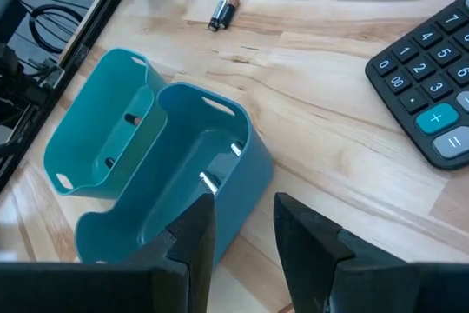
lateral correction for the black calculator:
right by 15.2 cm
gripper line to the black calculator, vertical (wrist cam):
up by 4.2 cm
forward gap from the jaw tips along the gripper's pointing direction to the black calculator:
12.6 cm
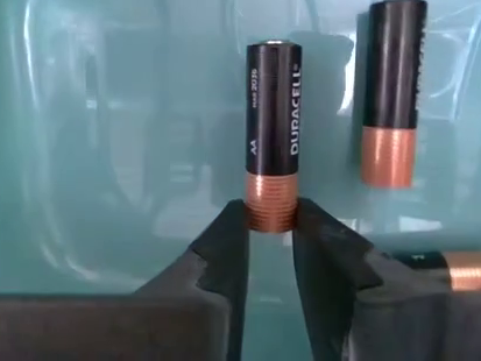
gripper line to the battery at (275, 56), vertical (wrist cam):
up by 4.6 cm
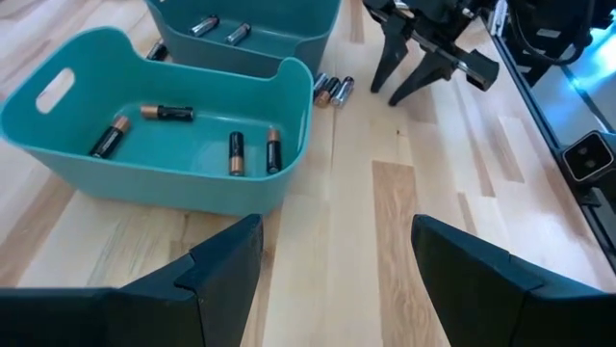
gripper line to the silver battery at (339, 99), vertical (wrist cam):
up by 1.5 cm
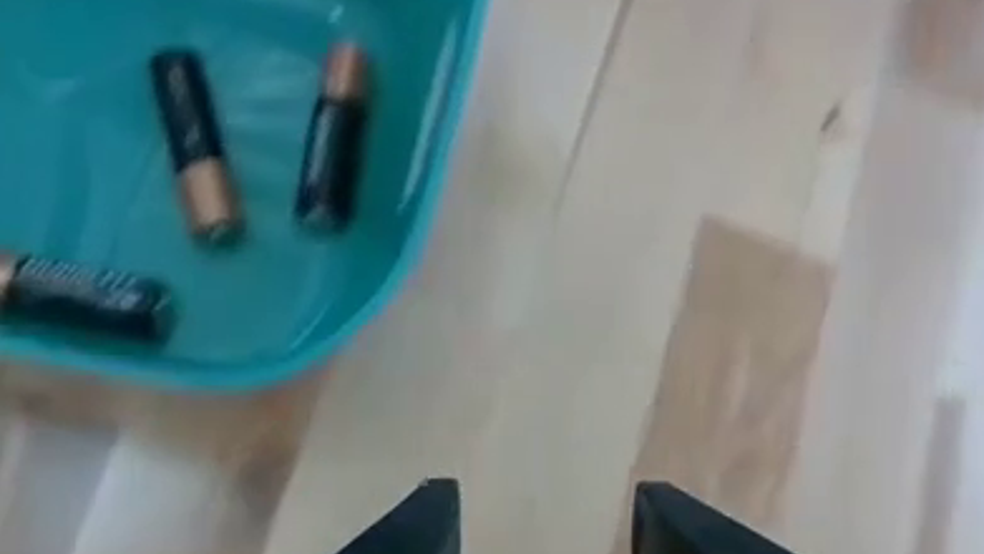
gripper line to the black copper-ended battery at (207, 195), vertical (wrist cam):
up by 3.1 cm
